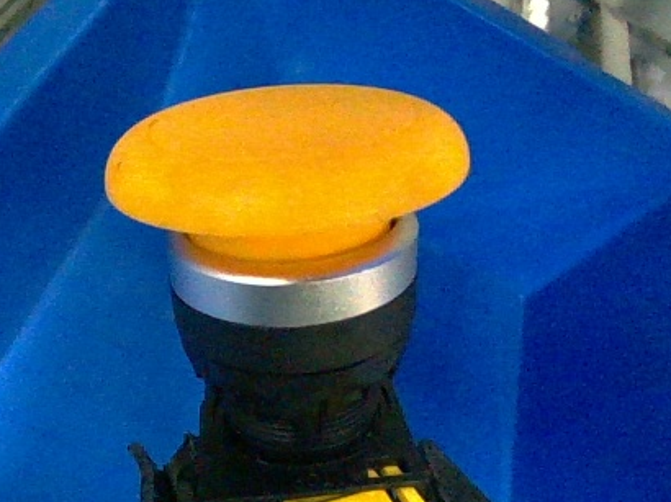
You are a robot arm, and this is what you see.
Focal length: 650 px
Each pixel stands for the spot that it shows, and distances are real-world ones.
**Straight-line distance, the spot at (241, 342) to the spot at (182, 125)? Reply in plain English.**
The distance separating the spot at (241, 342) and the spot at (182, 125) is roughly 3.0 centimetres.

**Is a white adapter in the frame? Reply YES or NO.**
NO.

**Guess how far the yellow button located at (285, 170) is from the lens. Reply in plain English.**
The yellow button located at (285, 170) lies at roughly 6.9 centimetres from the camera.

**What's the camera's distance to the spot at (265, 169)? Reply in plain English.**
The photo places the spot at (265, 169) at a depth of 7.0 centimetres.

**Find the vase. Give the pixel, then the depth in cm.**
I can't answer that: there isn't a vase in the photo.

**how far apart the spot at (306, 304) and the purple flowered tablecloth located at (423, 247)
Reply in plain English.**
There isn't a purple flowered tablecloth in this view.

